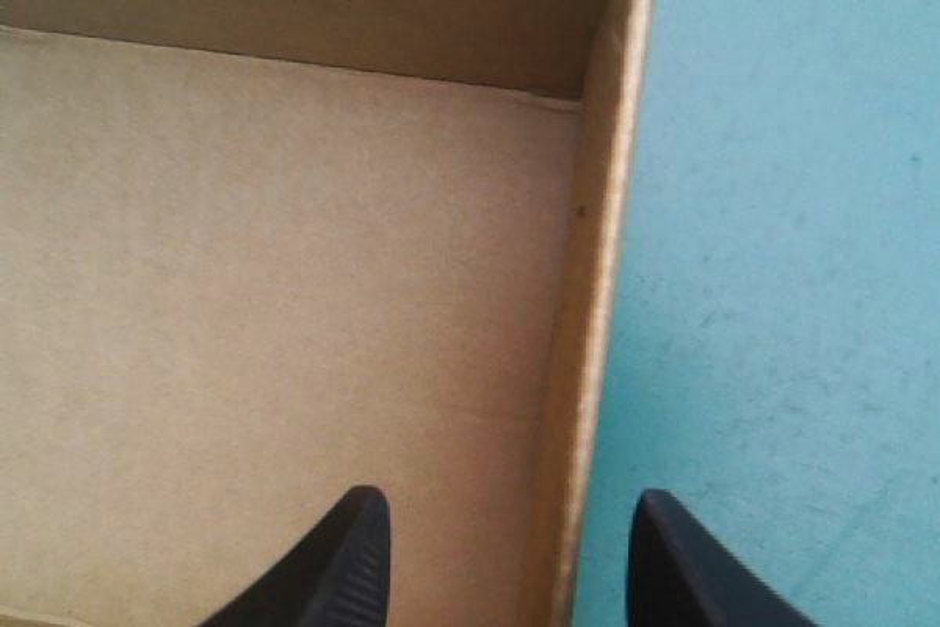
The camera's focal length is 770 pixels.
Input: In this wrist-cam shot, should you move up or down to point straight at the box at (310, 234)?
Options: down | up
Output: up
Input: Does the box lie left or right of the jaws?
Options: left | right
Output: left
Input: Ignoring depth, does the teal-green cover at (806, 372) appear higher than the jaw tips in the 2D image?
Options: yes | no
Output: yes
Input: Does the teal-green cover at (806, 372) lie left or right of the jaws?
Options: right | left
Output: right
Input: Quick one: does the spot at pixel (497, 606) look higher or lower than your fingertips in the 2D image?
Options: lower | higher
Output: lower
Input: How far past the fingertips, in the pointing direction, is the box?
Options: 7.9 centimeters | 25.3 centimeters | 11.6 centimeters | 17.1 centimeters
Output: 11.6 centimeters
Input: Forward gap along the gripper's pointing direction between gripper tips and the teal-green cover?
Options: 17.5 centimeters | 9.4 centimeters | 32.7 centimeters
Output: 9.4 centimeters
